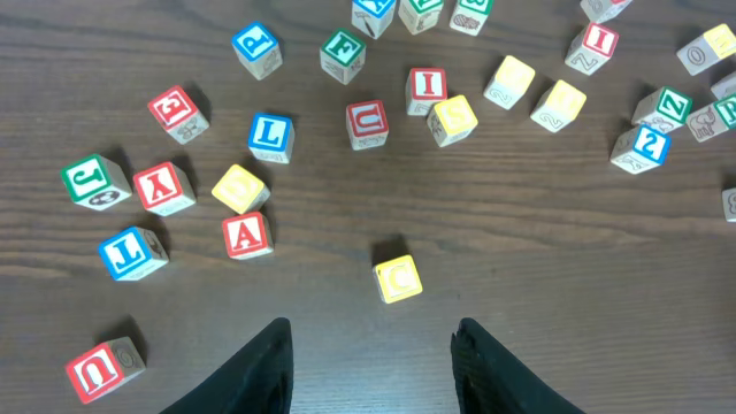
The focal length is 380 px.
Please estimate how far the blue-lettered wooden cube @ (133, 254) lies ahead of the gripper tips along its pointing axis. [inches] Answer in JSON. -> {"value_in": 6.3}
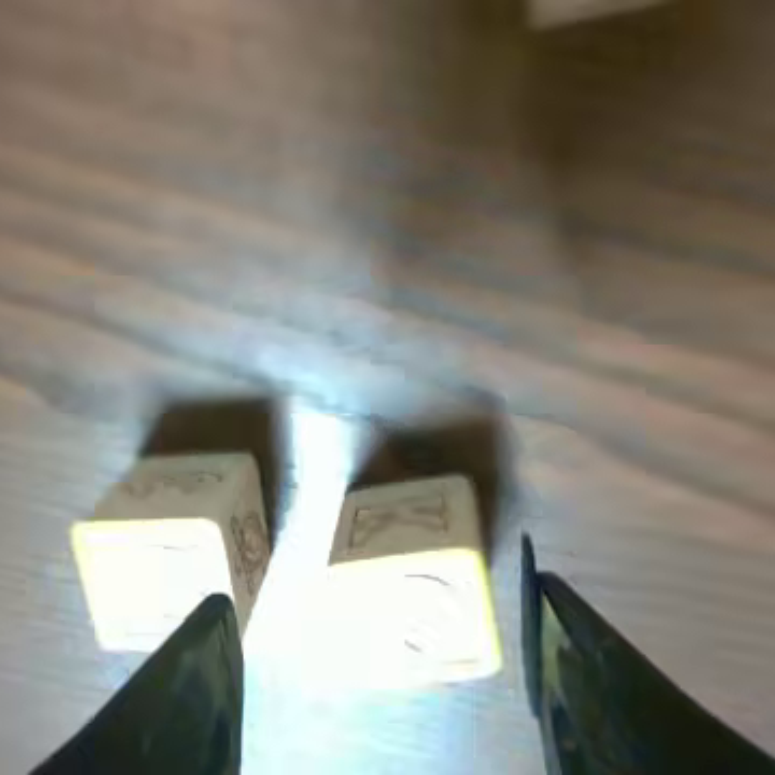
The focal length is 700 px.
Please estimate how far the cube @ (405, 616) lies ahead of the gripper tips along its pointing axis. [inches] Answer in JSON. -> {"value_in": 1.3}
